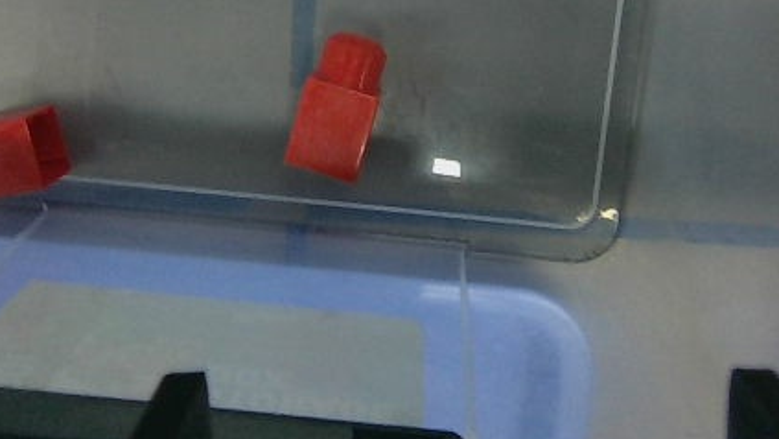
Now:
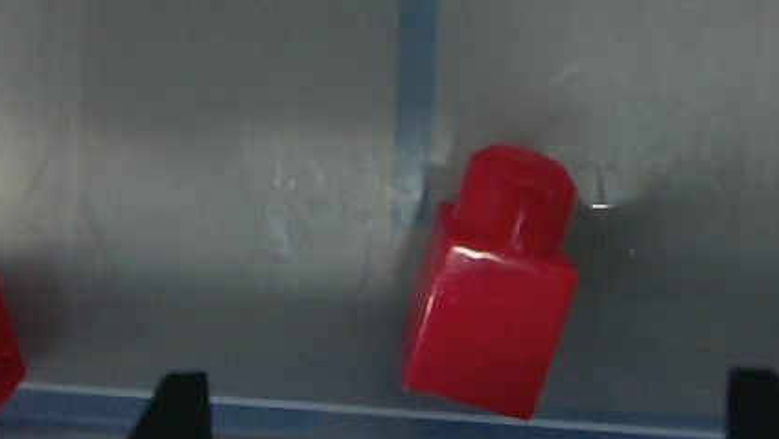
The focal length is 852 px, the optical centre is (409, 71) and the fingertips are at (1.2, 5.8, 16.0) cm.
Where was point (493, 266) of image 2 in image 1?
[334, 93]
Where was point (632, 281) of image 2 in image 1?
[433, 120]
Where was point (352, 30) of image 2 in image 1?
out of view
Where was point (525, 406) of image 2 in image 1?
[352, 172]
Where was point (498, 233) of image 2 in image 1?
[340, 77]
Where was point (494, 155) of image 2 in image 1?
[341, 36]
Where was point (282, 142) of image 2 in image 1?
[224, 32]
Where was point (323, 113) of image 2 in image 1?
[248, 14]
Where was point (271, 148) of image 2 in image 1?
[218, 35]
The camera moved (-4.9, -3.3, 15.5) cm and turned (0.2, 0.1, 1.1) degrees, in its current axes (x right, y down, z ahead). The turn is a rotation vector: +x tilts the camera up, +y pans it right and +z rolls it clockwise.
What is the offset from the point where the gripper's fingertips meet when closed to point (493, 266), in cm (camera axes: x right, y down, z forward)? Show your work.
In image 1: (334, 93)
Lens distortion: small
Corrected for the turn = (334, 93) rotated by (-0.2, -0.1, -1.1) degrees = (333, 97)
Shift in y = 97 - 266 = -169 px
Pixels from centre = 97 - 71 = 26 px
Depth = (focal length × move down - pixels from centre × move ahead) / shift = (852 × (-3.3) - 26 × 15.5) / (-169) = (-2811.6 - 403) / (-169) = -3214.6 / (-169) = 19.0 cm
Right of the camera = (x - centre x) × depth / focal length = (493 - 409) × 19.0 / 852 = 1.9 cm
Down from the camera = (y - centre y) × depth / focal length = (266 - 71) × 19.0 / 852 = 4.3 cm
From the fingertips = (right, down, depth) - fingertips = (1.9, 4.3, 19.0) - (1.2, 5.8, 16.0) = (0.7, -1.5, 3.0) cm
Is that point where the fingertips would close? no
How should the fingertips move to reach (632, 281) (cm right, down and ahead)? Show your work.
In image 1: (433, 120)
Lens distortion: small
Corrected for the turn = (433, 120) rotated by (-0.2, -0.1, -1.1) degrees = (432, 123)
Shift in x = 432 - 632 = -200 px
Pixels from centre = 432 - 409 = 23 px
Depth = (focal length × move right - pixels from centre × move ahead) / shift = (852 × (-4.9) - 23 × 15.5) / (-200) = (-4174.8 - 356.5) / (-200) = -4531.3 / (-200) = 22.7 cm
Right of the camera = (x - centre x) × depth / focal length = (632 - 409) × 22.7 / 852 = 5.9 cm
Down from the camera = (y - centre y) × depth / focal length = (281 - 71) × 22.7 / 852 = 5.6 cm
From the fingertips = (right, down, depth) - fingertips = (5.9, 5.6, 22.7) - (1.2, 5.8, 16.0) = (4.7, -0.2, 6.7) cm
Is that point where the fingertips would close? no
